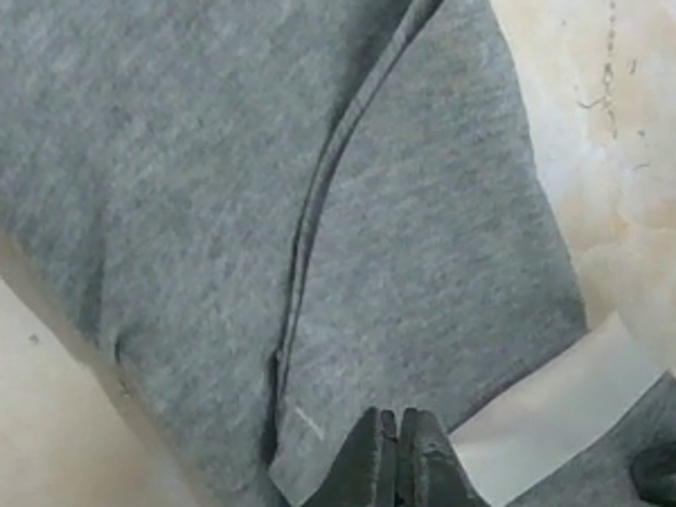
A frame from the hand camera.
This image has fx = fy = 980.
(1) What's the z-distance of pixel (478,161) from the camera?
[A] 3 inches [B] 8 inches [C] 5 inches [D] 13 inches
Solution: B
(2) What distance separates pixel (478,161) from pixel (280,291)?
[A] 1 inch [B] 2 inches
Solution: B
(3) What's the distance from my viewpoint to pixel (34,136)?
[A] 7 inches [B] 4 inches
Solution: A
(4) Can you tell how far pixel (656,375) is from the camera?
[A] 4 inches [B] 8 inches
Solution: B
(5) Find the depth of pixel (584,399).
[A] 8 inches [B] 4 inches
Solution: A
